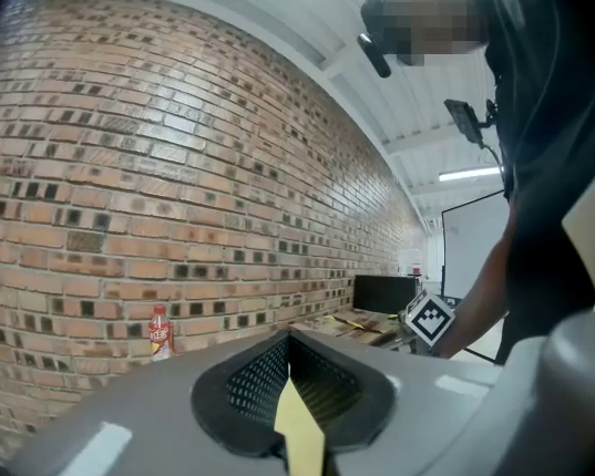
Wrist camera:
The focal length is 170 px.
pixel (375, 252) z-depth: 143.5 centimetres
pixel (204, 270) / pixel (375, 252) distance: 138.5 centimetres
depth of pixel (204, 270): 46.8 centimetres
